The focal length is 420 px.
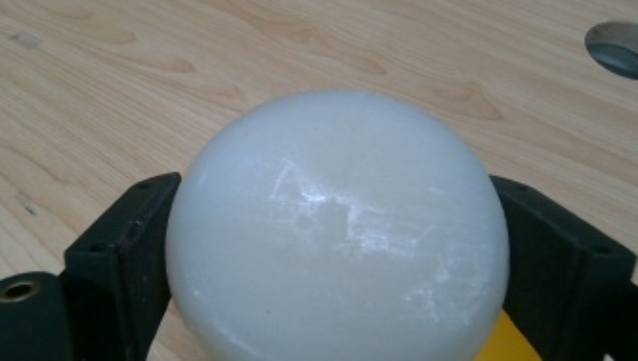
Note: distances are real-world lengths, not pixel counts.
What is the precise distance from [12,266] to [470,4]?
299 millimetres

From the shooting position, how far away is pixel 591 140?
221 millimetres

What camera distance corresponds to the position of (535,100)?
0.235m

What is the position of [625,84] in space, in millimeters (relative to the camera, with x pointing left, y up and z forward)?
(-170, 53, 242)

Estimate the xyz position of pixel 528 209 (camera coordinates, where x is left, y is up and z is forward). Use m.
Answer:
(-0.041, -0.006, 0.084)

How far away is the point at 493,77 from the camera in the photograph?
0.243 meters

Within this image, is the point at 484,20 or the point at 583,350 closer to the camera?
the point at 583,350

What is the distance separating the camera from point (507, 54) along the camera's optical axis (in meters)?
0.253

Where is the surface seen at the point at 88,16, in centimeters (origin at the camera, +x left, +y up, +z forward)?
(15.3, 10.9, 26.6)

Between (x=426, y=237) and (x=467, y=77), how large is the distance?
0.634 ft

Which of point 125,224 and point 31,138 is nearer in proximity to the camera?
point 125,224

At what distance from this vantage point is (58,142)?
0.213m

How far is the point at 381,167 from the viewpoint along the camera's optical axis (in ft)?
0.257

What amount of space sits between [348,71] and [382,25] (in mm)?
46

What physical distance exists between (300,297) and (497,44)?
239 millimetres

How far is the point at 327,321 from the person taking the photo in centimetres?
6.9

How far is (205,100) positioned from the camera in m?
0.230

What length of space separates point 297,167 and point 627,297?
60 millimetres

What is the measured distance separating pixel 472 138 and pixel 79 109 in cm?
21.5

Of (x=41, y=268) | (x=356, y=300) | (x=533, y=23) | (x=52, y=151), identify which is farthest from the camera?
(x=533, y=23)

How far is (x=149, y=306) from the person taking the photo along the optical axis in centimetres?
7.6

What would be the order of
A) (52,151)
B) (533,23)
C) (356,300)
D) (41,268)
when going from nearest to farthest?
(356,300), (41,268), (52,151), (533,23)

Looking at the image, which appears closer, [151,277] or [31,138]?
[151,277]
